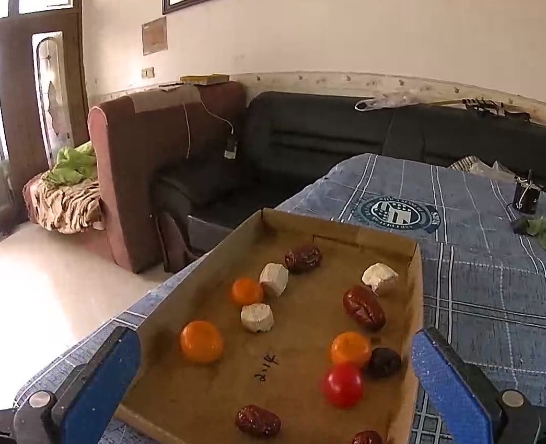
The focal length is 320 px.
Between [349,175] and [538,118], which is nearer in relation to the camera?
[349,175]

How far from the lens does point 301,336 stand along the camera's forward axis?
0.270 m

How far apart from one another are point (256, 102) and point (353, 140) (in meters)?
0.634

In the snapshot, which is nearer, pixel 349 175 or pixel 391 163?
pixel 349 175

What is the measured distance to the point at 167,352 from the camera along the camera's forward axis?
0.817 feet

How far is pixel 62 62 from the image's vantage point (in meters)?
2.467

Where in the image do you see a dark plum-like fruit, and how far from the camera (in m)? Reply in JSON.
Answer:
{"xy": [384, 362], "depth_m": 0.223}

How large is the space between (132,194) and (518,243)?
5.001ft

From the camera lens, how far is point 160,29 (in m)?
2.123

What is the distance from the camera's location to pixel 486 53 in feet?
3.897

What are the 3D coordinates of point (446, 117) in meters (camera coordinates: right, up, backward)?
(0.796, 0.487, -1.275)

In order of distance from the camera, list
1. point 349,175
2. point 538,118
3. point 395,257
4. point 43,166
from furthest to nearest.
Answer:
point 43,166 → point 538,118 → point 349,175 → point 395,257

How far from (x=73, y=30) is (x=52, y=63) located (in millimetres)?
429

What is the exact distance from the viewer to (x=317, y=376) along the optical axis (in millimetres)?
230

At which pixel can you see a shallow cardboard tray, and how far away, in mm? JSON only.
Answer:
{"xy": [417, 281], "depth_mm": 295}

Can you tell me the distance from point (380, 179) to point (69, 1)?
3634mm

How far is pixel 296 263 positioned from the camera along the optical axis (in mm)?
347

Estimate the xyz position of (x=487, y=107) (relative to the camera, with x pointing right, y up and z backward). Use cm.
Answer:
(104.1, 57.0, -124.1)

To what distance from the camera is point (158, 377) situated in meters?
0.225
